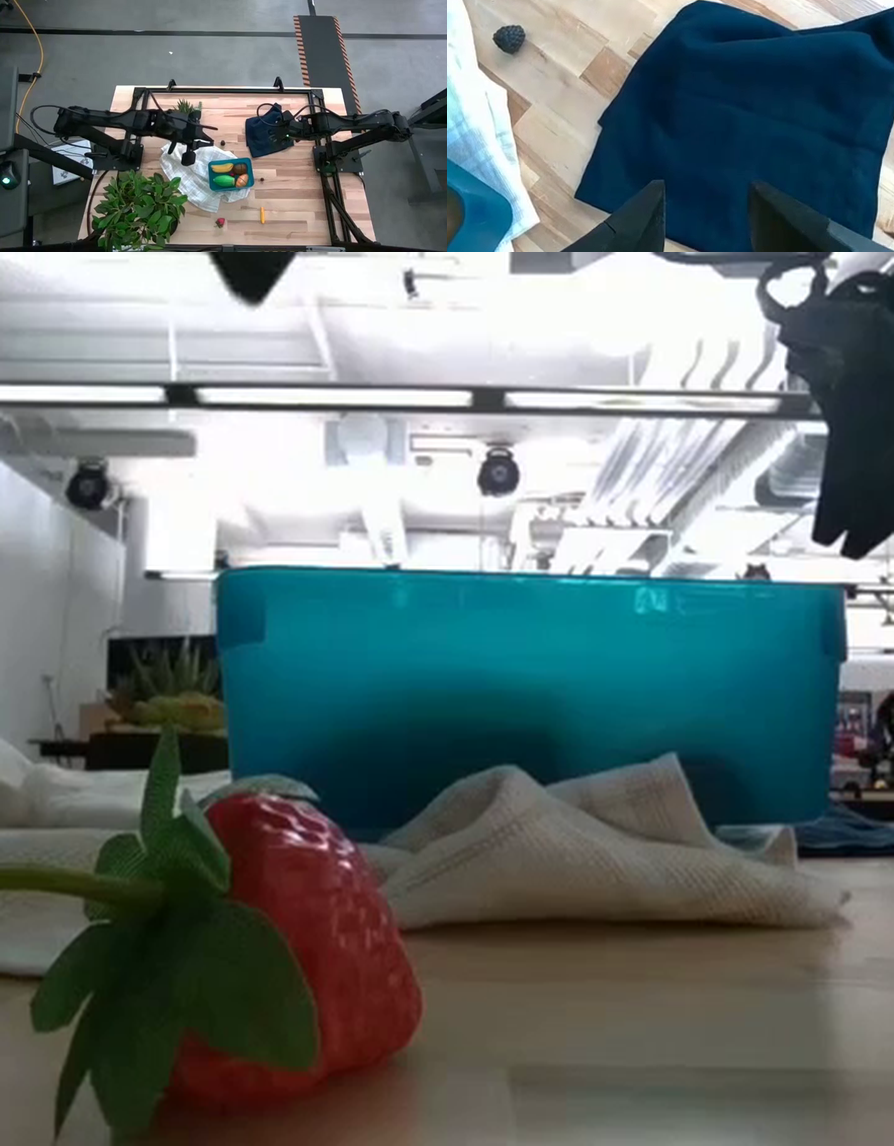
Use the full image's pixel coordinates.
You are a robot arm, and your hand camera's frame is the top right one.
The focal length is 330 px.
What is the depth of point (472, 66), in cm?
28.8
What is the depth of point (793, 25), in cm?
29.1
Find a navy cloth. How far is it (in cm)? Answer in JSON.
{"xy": [754, 127], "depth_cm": 26.4}
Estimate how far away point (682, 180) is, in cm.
26.6
